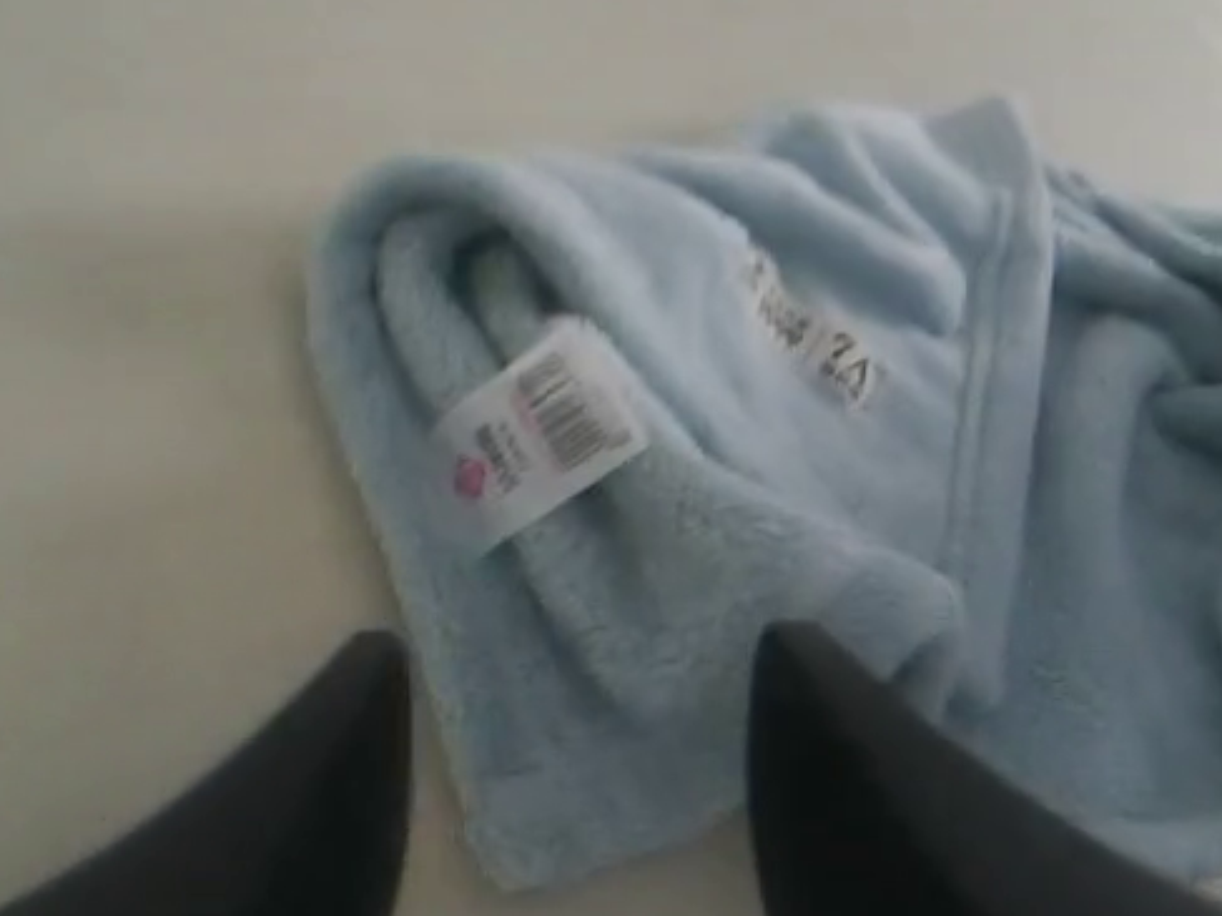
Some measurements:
Operator: Camera directions only: what left/right, up/down and forward/back move takes the barcode tag seen at (550, 425) to the towel seen at (1007, 422)?
Robot: 0.129 meters right, then 0.002 meters up, then 0.093 meters forward
Operator: The small white label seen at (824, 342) is the destination. Which way should the barcode tag be pushed: left or right?
Robot: Right
Operator: Is the barcode tag too wide for fingers limited to a 0.03 meters opening?
Robot: Yes
